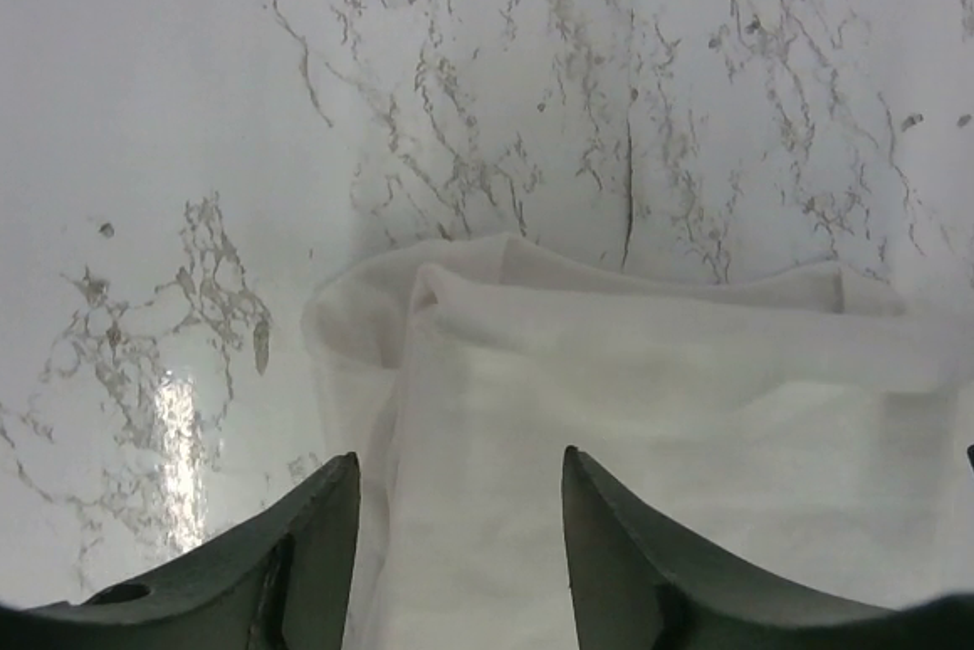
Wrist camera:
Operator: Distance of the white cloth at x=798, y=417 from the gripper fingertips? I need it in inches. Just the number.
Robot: 7.1
